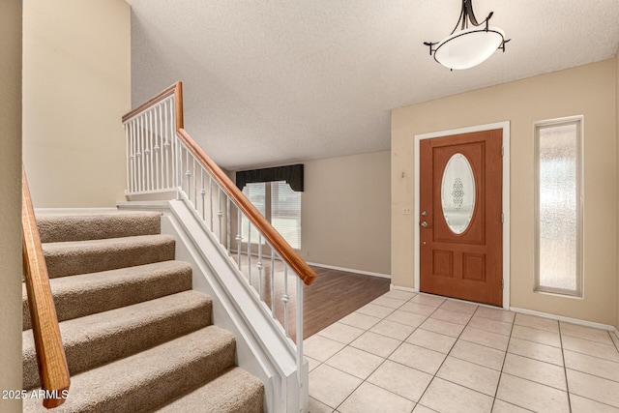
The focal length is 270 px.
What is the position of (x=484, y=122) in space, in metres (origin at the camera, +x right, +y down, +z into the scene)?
(2.03, -0.98, 3.14)

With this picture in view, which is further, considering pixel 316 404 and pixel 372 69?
pixel 372 69

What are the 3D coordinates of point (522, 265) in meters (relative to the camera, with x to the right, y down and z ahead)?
(2.31, 0.64, 2.92)

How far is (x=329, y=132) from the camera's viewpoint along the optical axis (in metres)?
4.66

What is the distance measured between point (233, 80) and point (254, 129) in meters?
1.25

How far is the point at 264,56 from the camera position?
3.11m

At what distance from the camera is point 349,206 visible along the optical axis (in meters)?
5.46

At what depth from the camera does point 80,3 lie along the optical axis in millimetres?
2607

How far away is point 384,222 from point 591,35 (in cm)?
339

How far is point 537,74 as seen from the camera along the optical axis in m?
2.84

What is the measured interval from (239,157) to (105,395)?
18.4 feet

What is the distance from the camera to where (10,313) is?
0.53 m

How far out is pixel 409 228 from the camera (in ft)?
12.0

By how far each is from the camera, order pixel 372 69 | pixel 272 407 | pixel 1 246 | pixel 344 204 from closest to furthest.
1. pixel 1 246
2. pixel 272 407
3. pixel 372 69
4. pixel 344 204

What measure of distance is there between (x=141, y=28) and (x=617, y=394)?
5222 mm

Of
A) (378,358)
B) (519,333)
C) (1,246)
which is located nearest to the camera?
(1,246)

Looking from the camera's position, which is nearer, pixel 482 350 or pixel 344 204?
pixel 482 350

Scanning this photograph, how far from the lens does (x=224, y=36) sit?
290 centimetres

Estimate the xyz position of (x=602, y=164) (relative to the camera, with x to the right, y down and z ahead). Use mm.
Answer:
(2760, -392, 2547)

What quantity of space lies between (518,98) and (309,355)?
339 centimetres

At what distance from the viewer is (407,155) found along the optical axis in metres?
3.66

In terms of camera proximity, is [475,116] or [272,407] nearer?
[272,407]

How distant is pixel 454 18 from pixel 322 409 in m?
3.10
